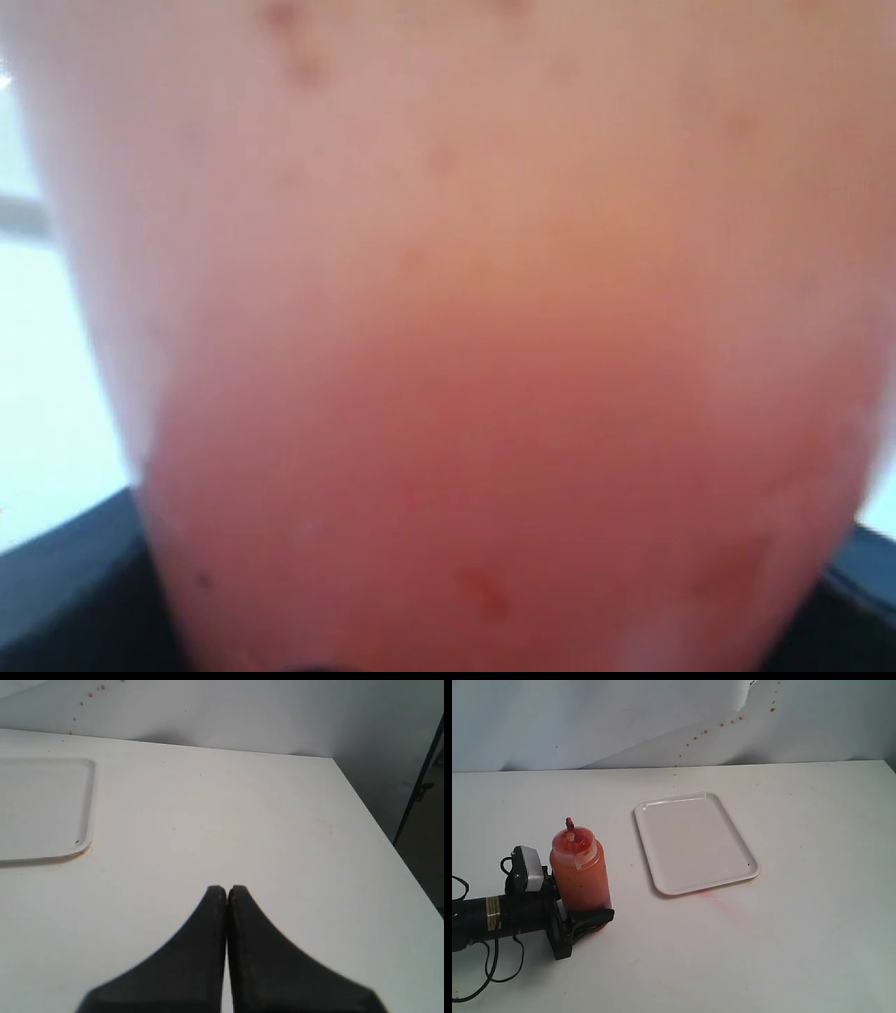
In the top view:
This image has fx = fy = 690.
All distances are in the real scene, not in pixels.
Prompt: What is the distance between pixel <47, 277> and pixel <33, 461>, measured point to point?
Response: 3.2 in or so.

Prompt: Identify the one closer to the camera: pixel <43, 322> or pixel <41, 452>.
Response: Pixel <41, 452> is closer.

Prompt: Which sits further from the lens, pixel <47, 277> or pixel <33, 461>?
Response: Pixel <47, 277>, by depth.

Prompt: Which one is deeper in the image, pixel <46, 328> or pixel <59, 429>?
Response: Pixel <46, 328>.

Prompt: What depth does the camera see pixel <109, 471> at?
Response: Roughly 6.4 in.

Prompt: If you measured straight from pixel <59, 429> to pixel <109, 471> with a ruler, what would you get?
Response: That's roughly 0.8 in.

